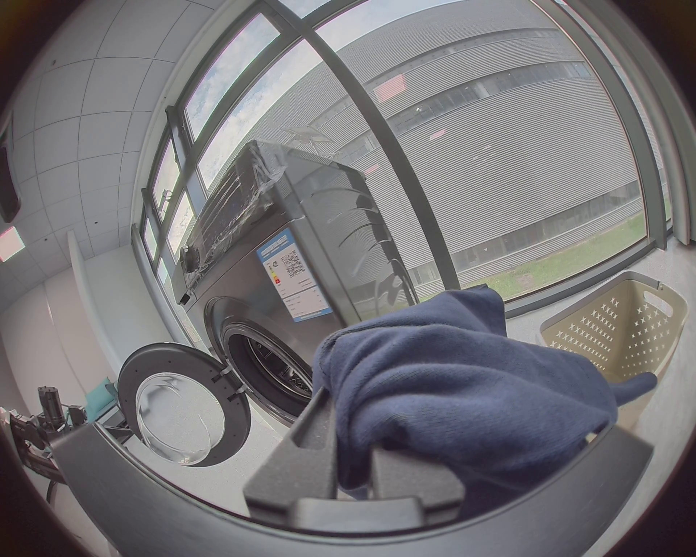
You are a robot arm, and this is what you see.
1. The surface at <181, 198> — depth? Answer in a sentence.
The surface at <181, 198> sits about 1530mm away.
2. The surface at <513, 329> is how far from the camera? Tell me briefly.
Depth: 685mm.
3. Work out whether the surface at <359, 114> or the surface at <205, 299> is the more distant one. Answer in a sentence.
The surface at <359, 114> sits farther back.
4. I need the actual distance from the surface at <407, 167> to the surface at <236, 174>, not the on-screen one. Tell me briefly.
Estimated: 674mm.
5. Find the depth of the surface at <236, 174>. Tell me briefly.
194mm or so.
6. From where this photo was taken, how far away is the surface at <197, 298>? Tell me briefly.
Estimated at 380mm.
